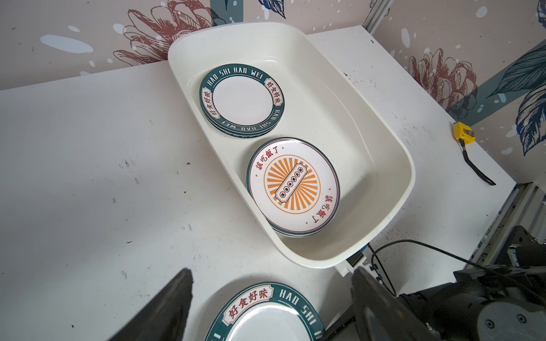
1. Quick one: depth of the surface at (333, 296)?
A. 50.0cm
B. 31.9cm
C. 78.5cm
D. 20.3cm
B
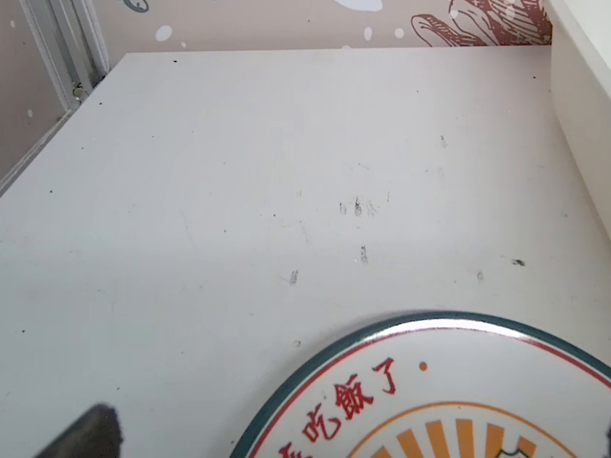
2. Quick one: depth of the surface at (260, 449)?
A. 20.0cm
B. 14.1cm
A
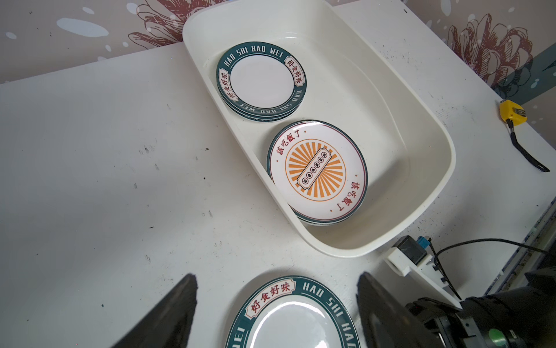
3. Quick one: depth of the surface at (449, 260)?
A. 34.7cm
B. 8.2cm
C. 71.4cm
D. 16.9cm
A
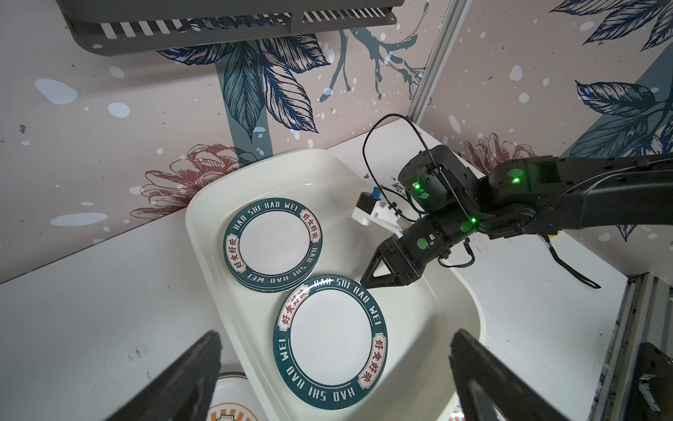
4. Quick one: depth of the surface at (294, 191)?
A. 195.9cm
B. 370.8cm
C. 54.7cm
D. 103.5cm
C
